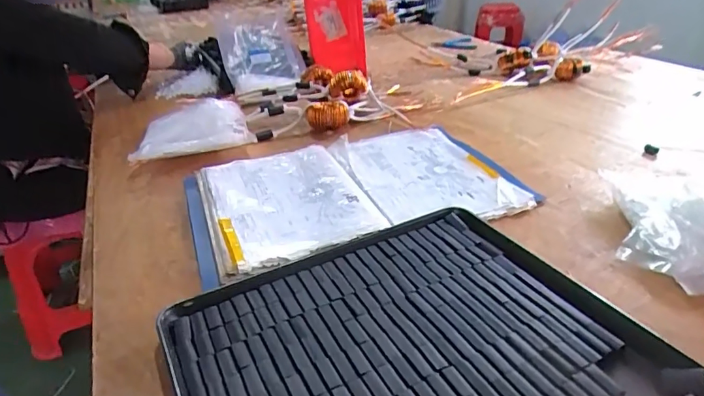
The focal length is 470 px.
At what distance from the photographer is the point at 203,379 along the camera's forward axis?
0.415 m

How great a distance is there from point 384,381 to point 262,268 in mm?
208

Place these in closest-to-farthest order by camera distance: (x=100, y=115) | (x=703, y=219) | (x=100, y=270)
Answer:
(x=703, y=219) → (x=100, y=270) → (x=100, y=115)

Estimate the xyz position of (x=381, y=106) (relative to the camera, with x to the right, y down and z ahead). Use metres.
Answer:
(0.062, -0.194, 1.001)

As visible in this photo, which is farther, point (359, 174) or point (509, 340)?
point (359, 174)

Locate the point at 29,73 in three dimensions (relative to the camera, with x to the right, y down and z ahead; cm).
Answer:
(-75.7, -29.2, 110.0)

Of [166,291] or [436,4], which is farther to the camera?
[436,4]

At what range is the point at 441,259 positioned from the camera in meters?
0.544

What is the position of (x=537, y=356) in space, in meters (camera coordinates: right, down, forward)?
(0.166, 0.142, 0.420)

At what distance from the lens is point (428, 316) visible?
1.553 ft

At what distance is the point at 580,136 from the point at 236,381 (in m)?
0.780

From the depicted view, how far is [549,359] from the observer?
41.9 centimetres

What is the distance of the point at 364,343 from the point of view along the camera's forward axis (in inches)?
17.40

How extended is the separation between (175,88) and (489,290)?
1006 mm

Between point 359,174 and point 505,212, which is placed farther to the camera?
point 359,174

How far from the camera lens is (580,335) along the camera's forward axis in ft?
1.452

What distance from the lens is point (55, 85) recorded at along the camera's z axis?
1099mm

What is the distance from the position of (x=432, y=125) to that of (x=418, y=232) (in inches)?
14.27

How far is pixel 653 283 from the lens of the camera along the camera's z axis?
515mm

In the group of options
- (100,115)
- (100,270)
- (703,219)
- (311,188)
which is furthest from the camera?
(100,115)

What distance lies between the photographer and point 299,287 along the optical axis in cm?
51.7

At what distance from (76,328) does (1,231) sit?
14.29 inches

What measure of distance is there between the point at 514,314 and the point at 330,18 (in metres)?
0.912
